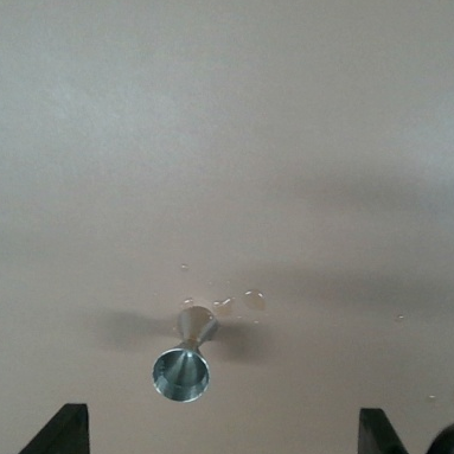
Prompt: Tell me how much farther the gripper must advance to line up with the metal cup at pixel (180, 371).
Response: Looks like 228 millimeters.

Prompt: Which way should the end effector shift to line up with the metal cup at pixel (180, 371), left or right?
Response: My answer: left.

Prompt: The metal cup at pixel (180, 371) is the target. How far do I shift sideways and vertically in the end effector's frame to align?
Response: The gripper should go 52 millimeters left and 57 millimeters down.

